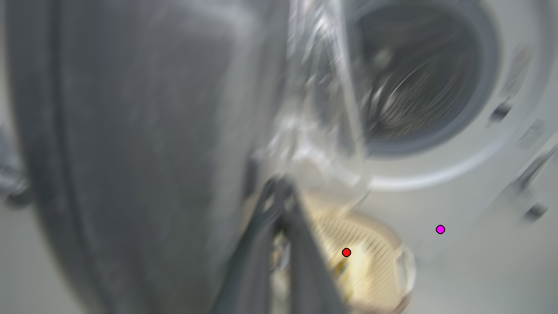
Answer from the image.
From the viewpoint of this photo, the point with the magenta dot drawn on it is 51cm away.
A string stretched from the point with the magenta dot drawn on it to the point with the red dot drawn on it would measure 23cm.
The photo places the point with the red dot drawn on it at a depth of 51cm.
